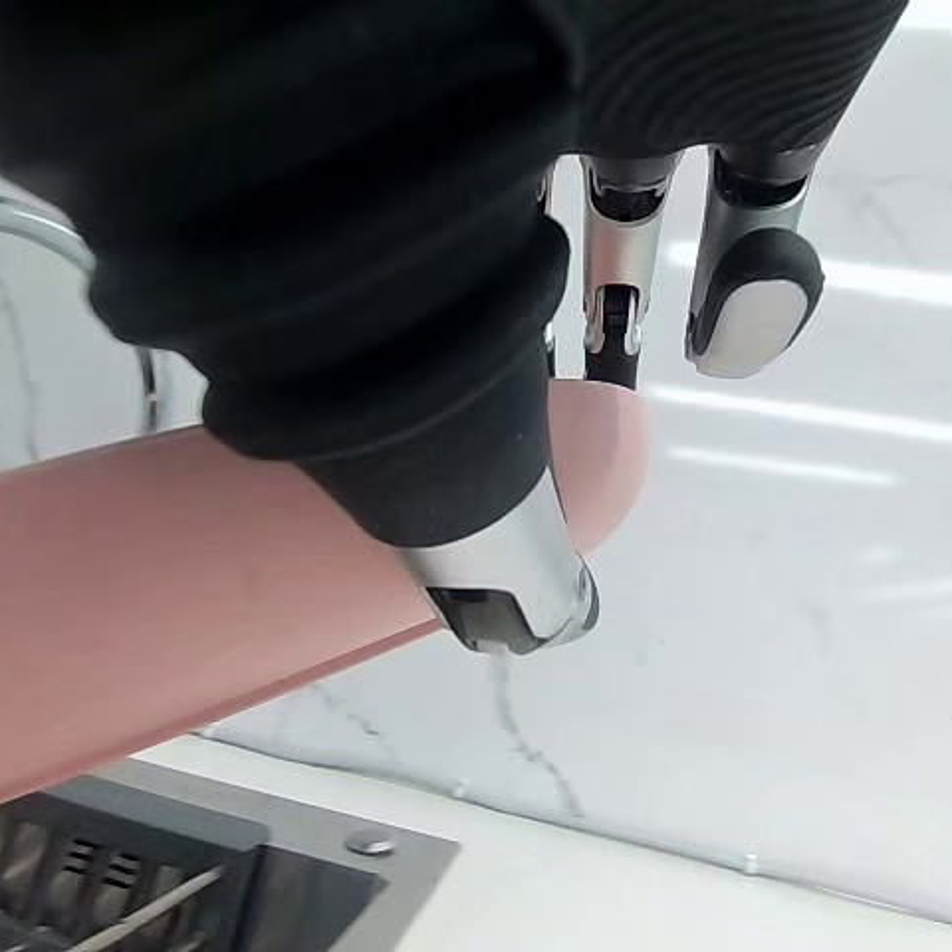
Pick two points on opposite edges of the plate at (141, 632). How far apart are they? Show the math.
Actual span ~ 4.6 cm
Edge pixels: (82, 452), (175, 733)
Span in the image = sqrt((175 - 82)**2 + (733 - 452)**2) = 296 px
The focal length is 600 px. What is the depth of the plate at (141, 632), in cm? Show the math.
Depth = focal length * actual span / span in the image = 600 * 4.6 / 296 = 9.3 cm
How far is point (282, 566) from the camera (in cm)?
9.1
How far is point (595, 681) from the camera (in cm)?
47.2
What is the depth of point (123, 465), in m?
0.091
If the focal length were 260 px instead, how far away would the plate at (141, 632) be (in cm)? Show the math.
Depth = focal length * actual span / span in the image = 260 * 4.6 / 296 = 4.0 cm
